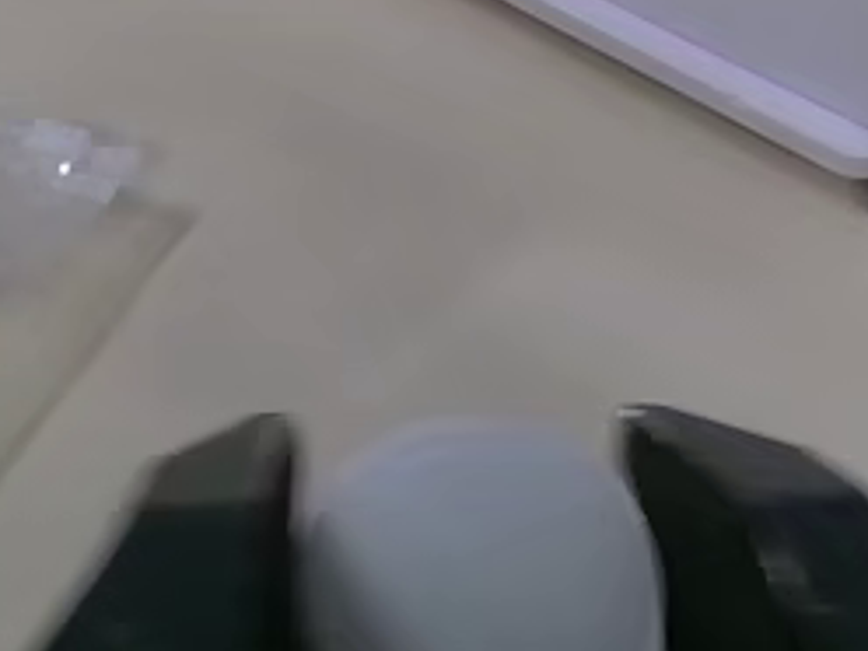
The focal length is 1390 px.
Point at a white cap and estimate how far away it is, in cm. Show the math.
Pixel: (477, 554)
Endpoints: (306, 596), (659, 596)
Apparent size = 659 - 306 = 353 px
Physical size ≈ 2.1 cm
Distance from the camera = focal length * physical size / apparent size = 1390 * 2.1 / 353 = 8.3 cm
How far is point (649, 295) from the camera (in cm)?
22.1
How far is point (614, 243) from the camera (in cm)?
22.8
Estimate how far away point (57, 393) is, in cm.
21.8
